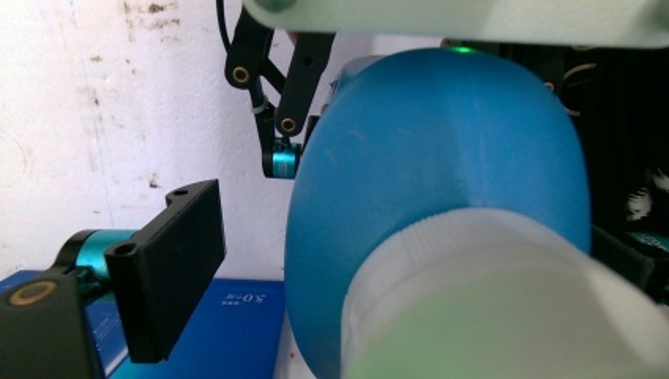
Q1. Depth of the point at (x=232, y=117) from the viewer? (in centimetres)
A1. 27.2 centimetres

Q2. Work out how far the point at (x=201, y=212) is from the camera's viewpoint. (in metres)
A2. 0.088 metres

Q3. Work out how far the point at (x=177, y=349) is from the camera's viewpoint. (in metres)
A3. 0.229 metres

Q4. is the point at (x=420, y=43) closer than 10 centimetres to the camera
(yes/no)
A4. No

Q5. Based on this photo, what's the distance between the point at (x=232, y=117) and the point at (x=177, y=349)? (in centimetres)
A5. 17.2 centimetres

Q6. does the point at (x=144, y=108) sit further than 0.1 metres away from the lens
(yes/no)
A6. Yes

